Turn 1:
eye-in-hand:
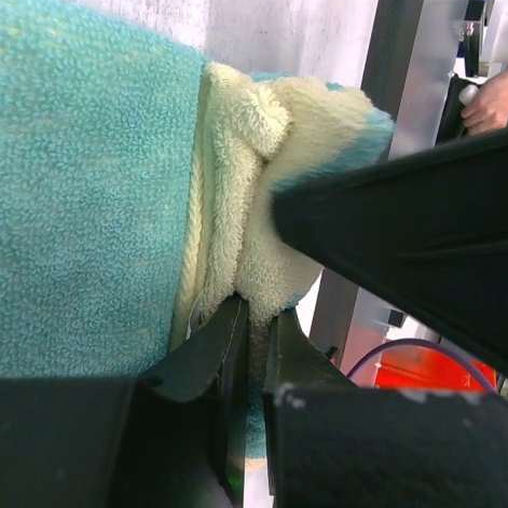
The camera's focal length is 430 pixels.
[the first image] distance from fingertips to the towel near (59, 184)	83 mm
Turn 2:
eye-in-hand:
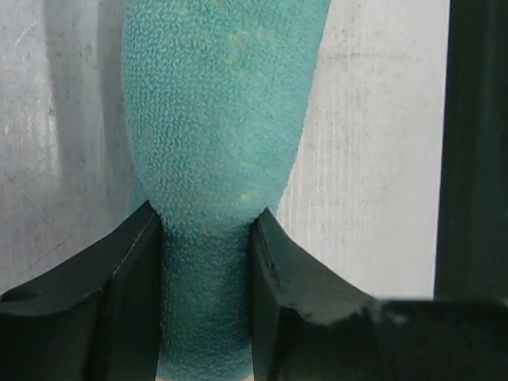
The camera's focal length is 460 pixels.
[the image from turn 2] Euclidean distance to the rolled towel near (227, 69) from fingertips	55 mm
